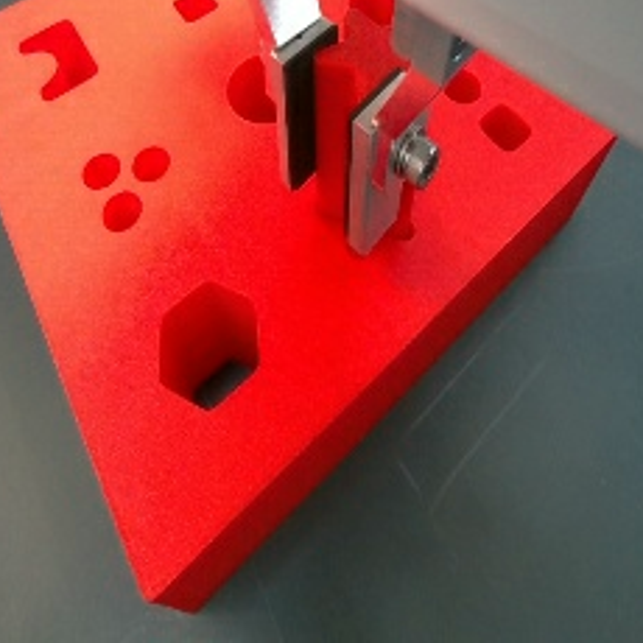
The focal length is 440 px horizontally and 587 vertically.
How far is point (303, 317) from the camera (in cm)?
15.2
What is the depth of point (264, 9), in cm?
12.6
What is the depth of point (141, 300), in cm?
15.4
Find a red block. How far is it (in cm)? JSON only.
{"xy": [157, 241], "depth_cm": 16.4}
